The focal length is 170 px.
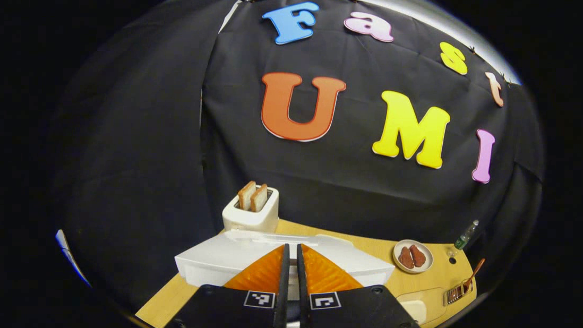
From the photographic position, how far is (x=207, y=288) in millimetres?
48

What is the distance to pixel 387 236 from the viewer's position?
2.090 feet

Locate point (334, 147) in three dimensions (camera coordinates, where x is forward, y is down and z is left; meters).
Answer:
(0.612, -0.072, -0.158)

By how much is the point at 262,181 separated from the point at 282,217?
8.01 inches

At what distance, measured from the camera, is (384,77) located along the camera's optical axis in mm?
504

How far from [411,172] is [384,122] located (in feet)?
0.840

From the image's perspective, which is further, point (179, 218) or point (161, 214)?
point (179, 218)

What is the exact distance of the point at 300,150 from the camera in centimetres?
63.4

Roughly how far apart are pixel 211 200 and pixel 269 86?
0.629 metres

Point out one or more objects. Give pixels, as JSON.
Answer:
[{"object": "wire chopstick holder", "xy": [457, 291]}, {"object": "wooden spoon", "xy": [475, 272]}, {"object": "lid", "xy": [237, 251]}]

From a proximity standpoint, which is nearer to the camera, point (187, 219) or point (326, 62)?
point (326, 62)

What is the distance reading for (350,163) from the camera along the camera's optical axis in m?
0.613

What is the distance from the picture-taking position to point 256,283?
64 mm

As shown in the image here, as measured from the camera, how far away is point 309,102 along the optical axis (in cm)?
59.1

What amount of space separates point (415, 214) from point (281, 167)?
2.106 feet

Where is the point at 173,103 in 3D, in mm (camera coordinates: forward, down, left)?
(461, -253, 421)

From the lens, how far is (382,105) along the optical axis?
541 millimetres
